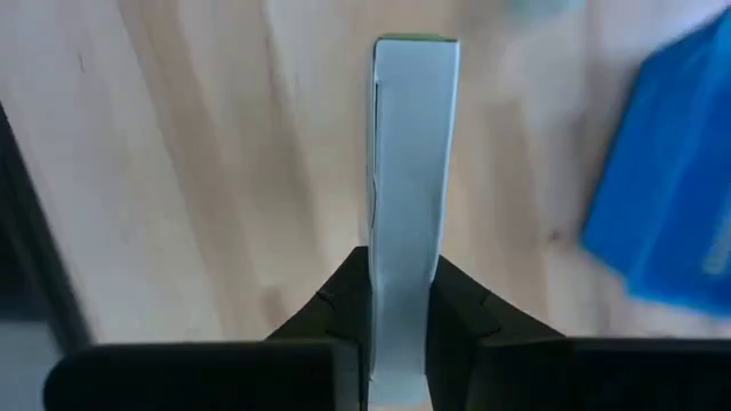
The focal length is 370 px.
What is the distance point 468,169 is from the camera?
0.226 metres

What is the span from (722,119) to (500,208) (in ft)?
0.512

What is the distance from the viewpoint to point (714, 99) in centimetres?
23.4

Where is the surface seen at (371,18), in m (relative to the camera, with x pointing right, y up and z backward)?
(0.005, 0.101, -0.204)

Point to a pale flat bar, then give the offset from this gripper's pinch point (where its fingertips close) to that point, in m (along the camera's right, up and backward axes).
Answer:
(414, 171), offset (-0.001, 0.024, 0.037)

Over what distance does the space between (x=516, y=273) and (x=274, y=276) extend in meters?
0.155

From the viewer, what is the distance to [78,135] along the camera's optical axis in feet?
0.644

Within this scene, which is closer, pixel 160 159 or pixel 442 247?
pixel 160 159

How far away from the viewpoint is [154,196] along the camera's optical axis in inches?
8.12

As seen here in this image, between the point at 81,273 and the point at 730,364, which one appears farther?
the point at 81,273

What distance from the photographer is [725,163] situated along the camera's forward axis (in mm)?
244

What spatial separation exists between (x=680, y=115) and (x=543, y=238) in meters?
0.097

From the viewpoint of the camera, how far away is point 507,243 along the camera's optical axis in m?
0.238

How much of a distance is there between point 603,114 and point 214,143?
236 millimetres

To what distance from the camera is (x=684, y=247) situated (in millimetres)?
251

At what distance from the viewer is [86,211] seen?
0.667ft

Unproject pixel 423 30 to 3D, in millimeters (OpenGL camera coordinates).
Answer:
(34, 97, -209)
